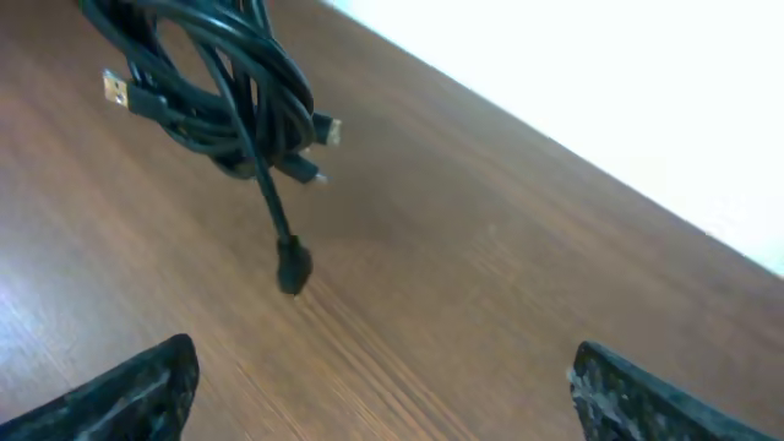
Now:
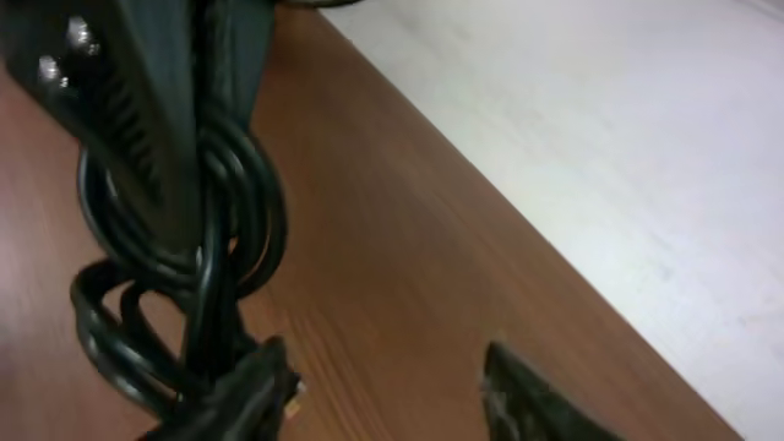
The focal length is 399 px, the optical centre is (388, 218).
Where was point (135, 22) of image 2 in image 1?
out of view
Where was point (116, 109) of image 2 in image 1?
moved
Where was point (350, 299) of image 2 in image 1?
[327, 237]
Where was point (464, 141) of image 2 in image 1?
[410, 38]
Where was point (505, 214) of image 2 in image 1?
[472, 105]
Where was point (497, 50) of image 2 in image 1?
out of view
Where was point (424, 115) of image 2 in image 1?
[361, 22]
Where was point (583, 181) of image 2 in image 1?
[544, 42]
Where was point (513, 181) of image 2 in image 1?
[472, 66]
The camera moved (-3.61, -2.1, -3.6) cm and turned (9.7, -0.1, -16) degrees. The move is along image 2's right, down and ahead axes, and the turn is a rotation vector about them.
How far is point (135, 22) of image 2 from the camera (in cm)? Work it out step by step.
Match in image 1: out of view, so can't triangulate
Depth by eye: about 9.3 cm
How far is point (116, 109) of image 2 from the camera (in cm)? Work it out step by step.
Match in image 1: it moved, so can't triangulate
Depth by eye: about 11.4 cm
